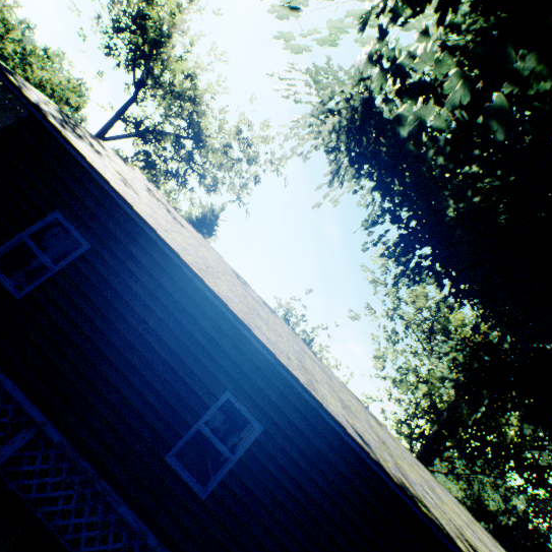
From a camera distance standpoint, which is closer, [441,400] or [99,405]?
[99,405]

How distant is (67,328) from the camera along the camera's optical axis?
6049mm

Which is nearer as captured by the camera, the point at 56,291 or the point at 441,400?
the point at 56,291

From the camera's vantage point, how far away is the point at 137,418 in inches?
236

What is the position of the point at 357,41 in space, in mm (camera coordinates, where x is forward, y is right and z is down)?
(7733, 1959, -5678)

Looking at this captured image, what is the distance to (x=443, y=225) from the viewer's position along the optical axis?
21.4ft

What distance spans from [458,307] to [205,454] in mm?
12405

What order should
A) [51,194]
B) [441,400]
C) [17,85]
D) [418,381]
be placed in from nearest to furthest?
1. [17,85]
2. [51,194]
3. [441,400]
4. [418,381]

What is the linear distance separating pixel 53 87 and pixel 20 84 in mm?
62341

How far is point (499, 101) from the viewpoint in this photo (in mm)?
5677

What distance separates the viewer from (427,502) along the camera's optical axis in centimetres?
646

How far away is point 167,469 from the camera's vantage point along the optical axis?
5.94 metres

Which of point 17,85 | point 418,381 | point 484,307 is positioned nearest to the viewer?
point 17,85

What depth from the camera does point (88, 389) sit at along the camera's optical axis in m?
5.91

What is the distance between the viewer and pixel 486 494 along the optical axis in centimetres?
6361

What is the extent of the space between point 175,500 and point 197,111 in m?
23.0

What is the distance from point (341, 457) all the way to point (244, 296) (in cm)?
420

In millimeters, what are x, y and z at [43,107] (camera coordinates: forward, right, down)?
(5954, -4398, -3188)

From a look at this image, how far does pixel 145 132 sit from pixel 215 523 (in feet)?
67.1

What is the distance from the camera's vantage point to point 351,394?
11.3 m

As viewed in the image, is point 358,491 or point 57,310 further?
point 358,491

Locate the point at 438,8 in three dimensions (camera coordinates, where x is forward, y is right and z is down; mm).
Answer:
(5131, 2597, -4280)

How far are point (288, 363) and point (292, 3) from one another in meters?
7.14
